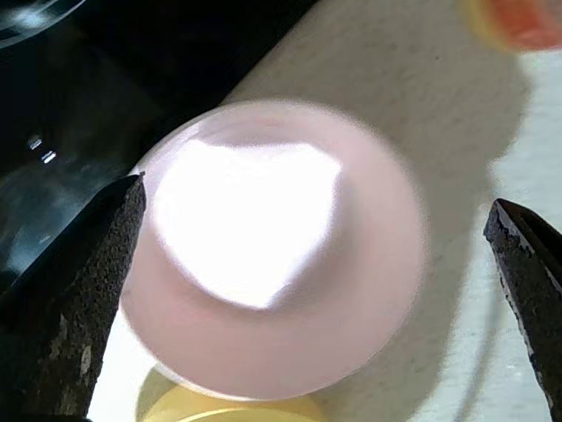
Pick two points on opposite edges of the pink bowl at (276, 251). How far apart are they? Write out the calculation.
Real size ≈ 12.6 cm
Edge pixels: (260, 399), (294, 102)
Size in the image = √((294 − 260)² + (399 − 102)²) = 299 px
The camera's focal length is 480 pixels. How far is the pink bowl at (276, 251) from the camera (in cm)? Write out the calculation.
Depth = focal length × real size / size in the image = 480 × 12.6 / 299 = 20.2 cm
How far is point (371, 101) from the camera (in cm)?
21.1
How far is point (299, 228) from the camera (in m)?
0.224
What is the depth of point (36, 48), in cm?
18.1
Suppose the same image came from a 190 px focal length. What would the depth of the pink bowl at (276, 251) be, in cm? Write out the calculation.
Depth = focal length × real size / size in the image = 190 × 12.6 / 299 = 8.0 cm
